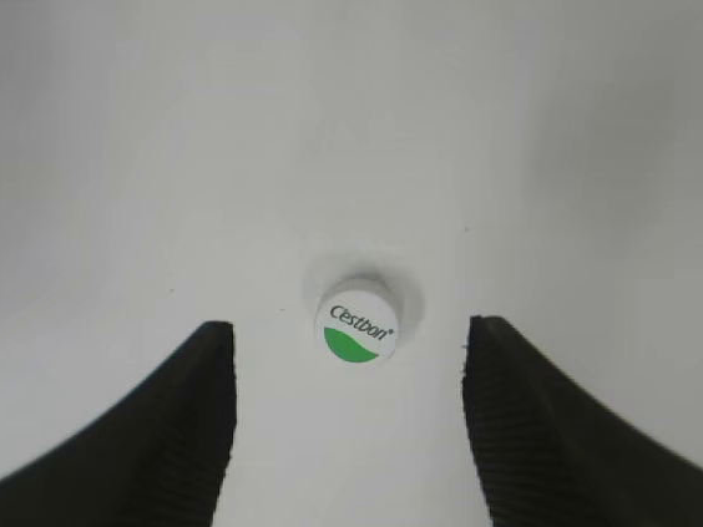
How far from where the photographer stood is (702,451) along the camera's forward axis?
0.222 metres

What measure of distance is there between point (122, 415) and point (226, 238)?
0.134 m

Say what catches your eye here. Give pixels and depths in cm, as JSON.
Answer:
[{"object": "cap", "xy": [358, 324], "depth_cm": 17.6}]

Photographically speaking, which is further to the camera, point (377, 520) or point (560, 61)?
point (377, 520)

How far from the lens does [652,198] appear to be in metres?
0.201

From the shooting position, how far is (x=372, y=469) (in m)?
0.234

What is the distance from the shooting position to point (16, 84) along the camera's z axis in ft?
0.678

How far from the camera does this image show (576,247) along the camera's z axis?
0.207m

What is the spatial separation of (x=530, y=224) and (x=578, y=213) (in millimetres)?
16

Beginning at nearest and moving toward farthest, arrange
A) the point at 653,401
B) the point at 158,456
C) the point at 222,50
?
the point at 158,456, the point at 222,50, the point at 653,401

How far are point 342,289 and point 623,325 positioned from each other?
0.338ft

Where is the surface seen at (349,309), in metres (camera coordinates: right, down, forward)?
(-0.001, 0.013, 0.176)

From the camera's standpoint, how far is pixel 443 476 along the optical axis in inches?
9.14

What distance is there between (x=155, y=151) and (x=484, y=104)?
0.367ft

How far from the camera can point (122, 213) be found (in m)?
0.216

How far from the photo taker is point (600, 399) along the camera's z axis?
220 mm

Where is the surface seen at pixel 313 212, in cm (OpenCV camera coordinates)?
(-1.3, -1.8, 21.1)

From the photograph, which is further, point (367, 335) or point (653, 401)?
point (653, 401)
